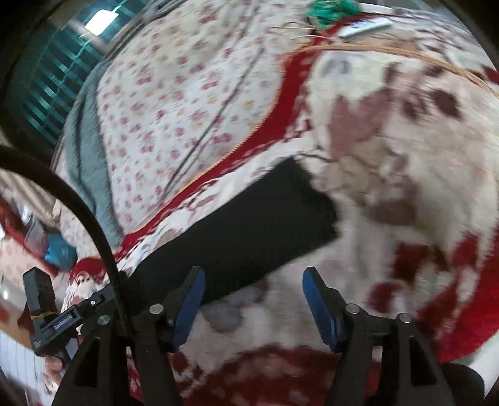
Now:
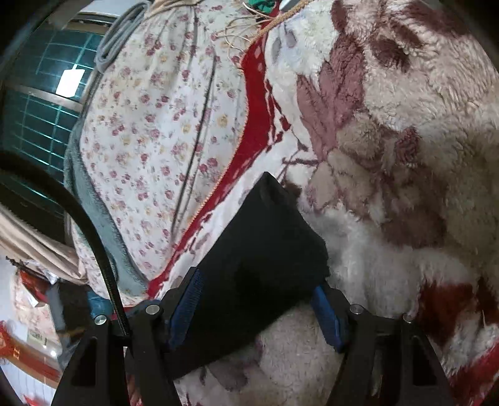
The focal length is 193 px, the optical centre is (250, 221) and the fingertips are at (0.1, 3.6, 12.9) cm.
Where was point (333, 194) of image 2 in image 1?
[339, 184]
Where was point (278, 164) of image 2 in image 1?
[295, 154]
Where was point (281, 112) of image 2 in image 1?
[309, 116]
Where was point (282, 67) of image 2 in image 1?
[328, 84]
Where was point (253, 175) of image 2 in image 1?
[268, 157]
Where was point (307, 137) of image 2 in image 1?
[326, 141]
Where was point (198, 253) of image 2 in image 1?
[200, 209]
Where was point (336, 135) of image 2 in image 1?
[354, 146]
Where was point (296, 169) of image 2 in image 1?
[312, 161]
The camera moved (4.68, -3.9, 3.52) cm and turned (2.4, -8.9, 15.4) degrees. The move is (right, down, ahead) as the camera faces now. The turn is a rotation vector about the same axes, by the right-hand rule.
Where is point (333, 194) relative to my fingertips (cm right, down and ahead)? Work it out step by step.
Match in image 1: (339, 184)
Lens distortion: too large to triangulate
Estimated depth ≈ 14.3 cm
Right of the camera ≈ 6.6 cm
Down from the camera ≈ -2.2 cm
Offset = (right, down, depth) - fingertips = (6.6, -2.2, 14.3) - (0.1, 3.6, 12.9) = (6.5, -5.8, 1.4) cm
Would the fingertips close on that exact spot? no
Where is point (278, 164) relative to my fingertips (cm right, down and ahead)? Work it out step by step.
Match in image 1: (295, 154)
Lens distortion: small
With the camera's turn undone = (295, 154) rotated by (-2.4, 8.9, -15.4) degrees = (307, 146)
Shift in x = 307 - 278 = 29 px
Pixels from centre = 307 - 250 = 57 px
Depth = (focal length · move right - pixels from centre · move ahead) / shift = (193 · 4.68 - 57 · 3.52) / 29 = (903.24 - 200.64) / 29 = 702.6 / 29 = 24.2 cm
Right of the camera ≈ 3.6 cm
Down from the camera ≈ -7.4 cm
Offset = (right, down, depth) - fingertips = (3.6, -7.4, 24.2) - (0.1, 3.6, 12.9) = (3.5, -11.0, 11.3) cm
Would the fingertips close on that exact spot? no
